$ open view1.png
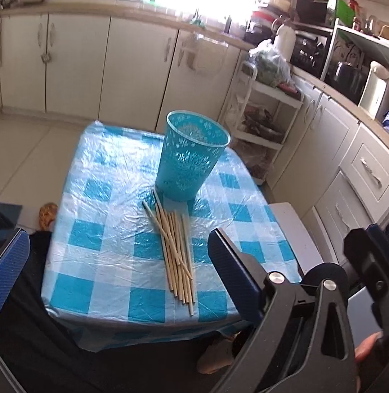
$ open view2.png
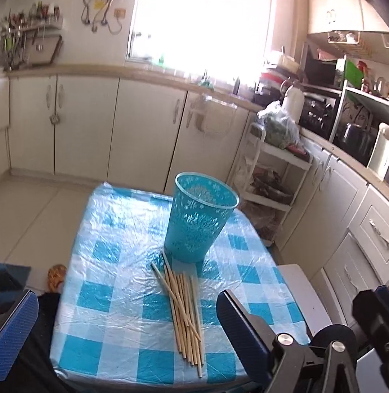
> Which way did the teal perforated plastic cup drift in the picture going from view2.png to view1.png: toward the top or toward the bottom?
Toward the top.
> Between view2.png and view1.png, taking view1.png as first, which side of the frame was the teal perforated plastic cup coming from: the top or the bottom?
The top.
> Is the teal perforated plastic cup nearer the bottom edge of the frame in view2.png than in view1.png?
Yes.
